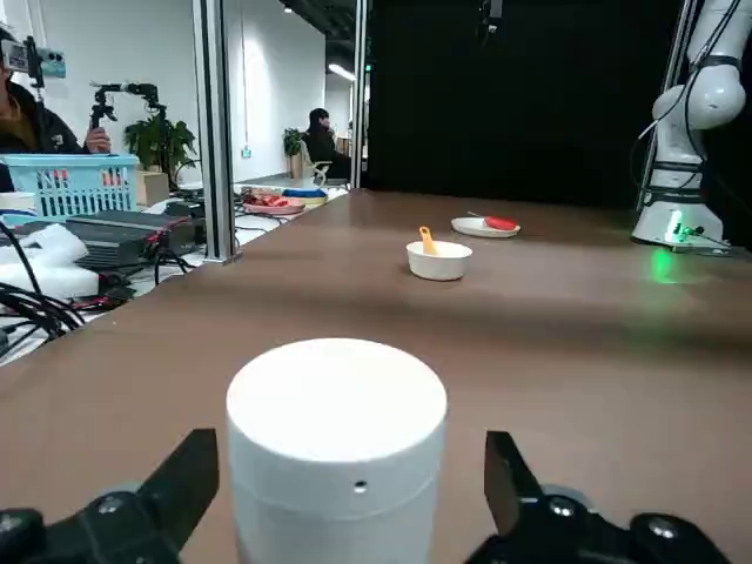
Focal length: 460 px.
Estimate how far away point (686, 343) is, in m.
0.596
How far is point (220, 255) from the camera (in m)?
0.840
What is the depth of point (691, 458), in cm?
37.6
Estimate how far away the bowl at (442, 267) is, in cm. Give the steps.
Actual size ≈ 10.1 cm
Opposite edges: (409, 260), (467, 260)
Size in the image = 467 - 409 = 58 px
Depth = focal length * actual size / size in the image = 460 * 10.1 / 58 = 80.1 cm
